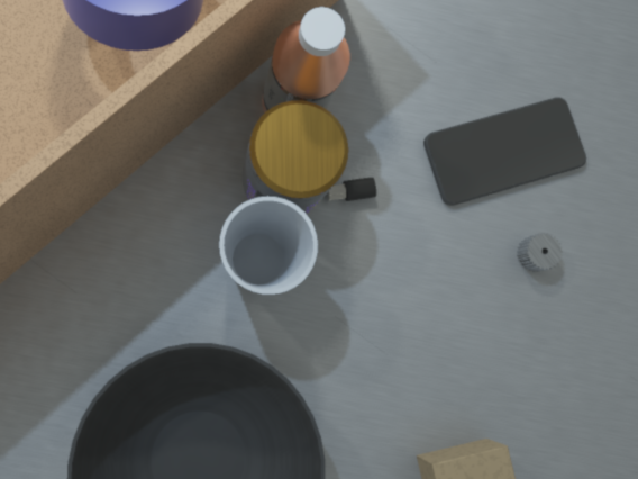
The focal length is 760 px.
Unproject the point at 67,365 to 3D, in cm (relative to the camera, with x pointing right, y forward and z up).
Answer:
(-20.7, 61.6, -10.4)

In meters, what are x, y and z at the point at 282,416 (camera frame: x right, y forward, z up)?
(-0.029, 0.611, -0.142)

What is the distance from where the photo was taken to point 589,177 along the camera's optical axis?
2.325ft

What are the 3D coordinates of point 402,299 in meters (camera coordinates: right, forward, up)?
(0.073, 0.667, -0.052)

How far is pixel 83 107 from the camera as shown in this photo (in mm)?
642

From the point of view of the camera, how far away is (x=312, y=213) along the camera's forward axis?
0.66 meters

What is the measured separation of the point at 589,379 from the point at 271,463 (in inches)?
11.39

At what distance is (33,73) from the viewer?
639 millimetres

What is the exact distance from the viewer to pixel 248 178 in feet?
1.96

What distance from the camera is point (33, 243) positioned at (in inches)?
23.19

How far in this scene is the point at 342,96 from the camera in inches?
26.86

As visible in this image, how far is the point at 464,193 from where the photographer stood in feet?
2.23

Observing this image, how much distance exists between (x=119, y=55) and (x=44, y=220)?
0.18m

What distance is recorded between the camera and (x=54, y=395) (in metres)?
0.61
